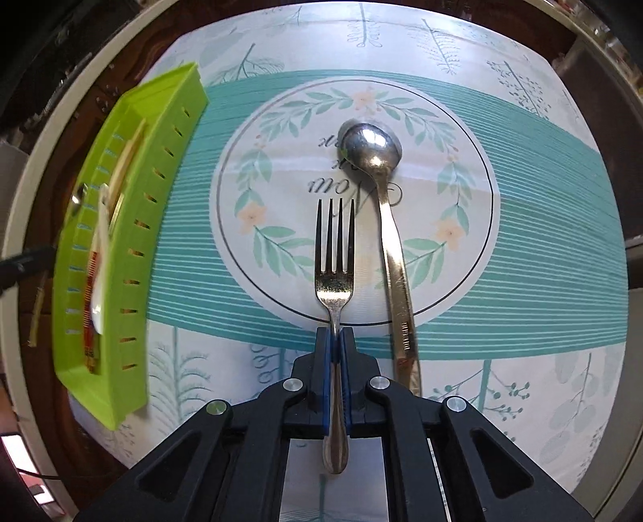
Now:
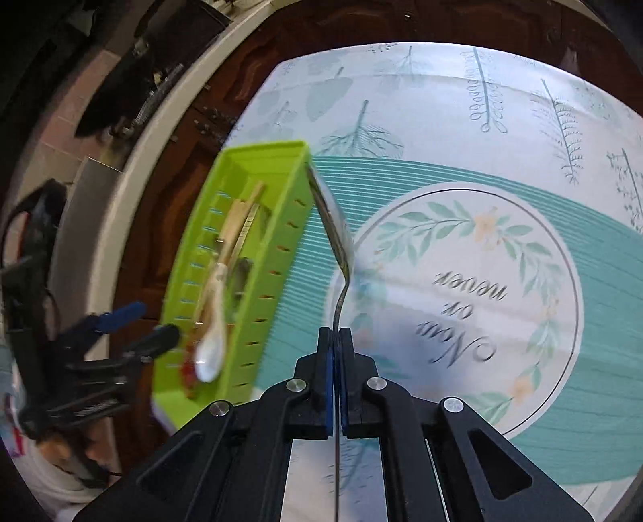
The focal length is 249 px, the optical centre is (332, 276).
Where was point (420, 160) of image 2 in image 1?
[298, 70]
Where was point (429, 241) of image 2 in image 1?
[309, 117]
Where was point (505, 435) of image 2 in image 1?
[456, 290]
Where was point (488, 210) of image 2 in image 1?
[365, 89]
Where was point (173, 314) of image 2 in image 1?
[67, 264]
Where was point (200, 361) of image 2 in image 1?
[93, 312]
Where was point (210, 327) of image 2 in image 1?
[100, 266]
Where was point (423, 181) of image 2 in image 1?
[301, 81]
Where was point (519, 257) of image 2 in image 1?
[403, 118]
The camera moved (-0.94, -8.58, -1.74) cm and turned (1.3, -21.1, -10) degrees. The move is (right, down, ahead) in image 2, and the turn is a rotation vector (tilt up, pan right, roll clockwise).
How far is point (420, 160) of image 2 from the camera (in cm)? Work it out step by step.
In image 1: (298, 70)
Lens distortion: too large to triangulate
Depth by eye ≈ 18.3 cm
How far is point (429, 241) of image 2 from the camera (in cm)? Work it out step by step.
In image 1: (309, 117)
Lens distortion: too large to triangulate
Depth by eye ≈ 17.0 cm
